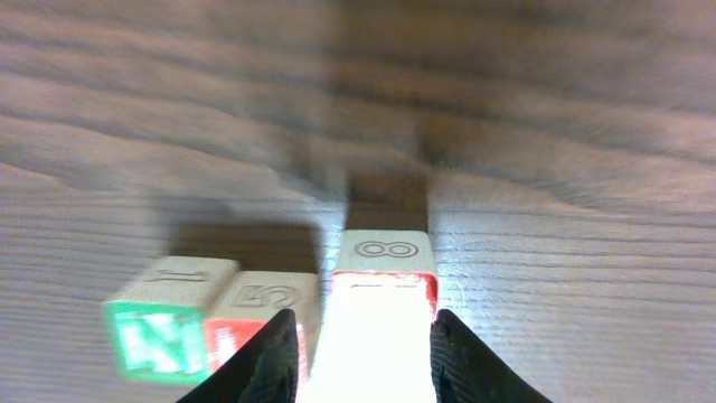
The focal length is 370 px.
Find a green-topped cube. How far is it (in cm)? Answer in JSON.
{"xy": [154, 311], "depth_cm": 10.9}
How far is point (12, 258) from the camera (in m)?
0.142
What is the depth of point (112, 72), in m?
0.118
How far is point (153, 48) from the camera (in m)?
0.115
